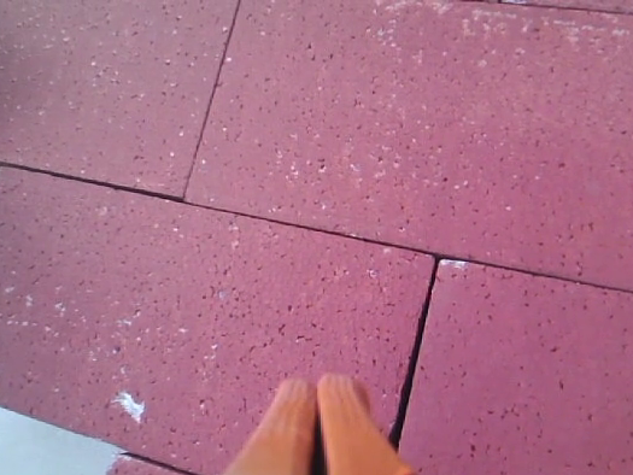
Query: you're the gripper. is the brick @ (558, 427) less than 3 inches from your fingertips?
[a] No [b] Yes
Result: a
